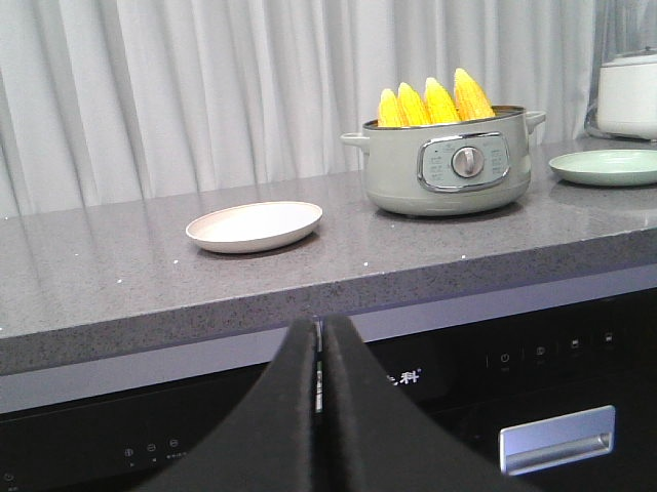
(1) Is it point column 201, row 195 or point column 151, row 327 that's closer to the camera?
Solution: Point column 151, row 327
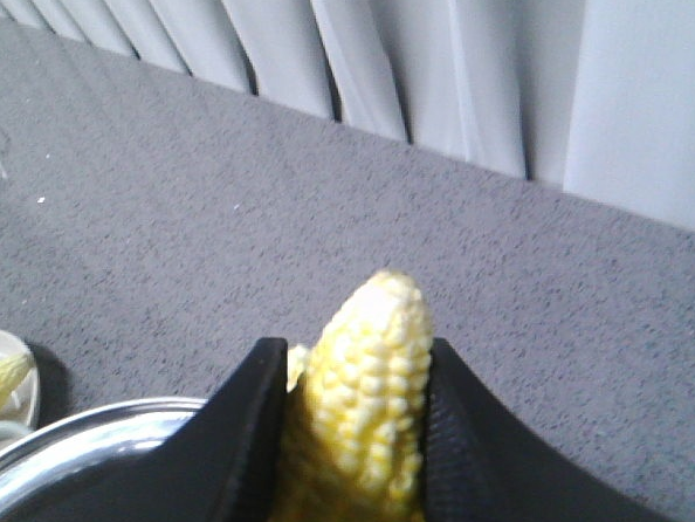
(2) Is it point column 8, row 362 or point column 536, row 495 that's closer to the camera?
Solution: Point column 536, row 495
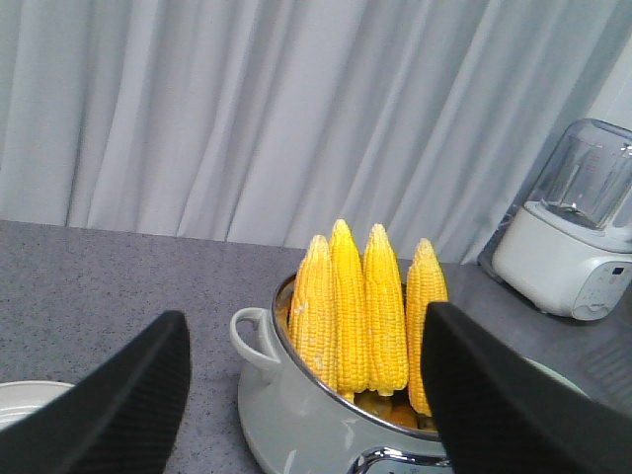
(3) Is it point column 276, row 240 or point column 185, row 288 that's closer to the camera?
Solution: Point column 185, row 288
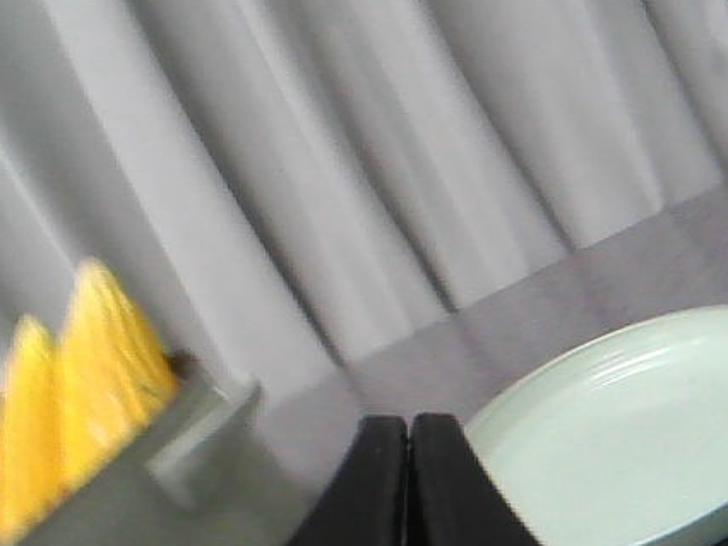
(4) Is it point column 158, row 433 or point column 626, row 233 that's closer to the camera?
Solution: Point column 158, row 433
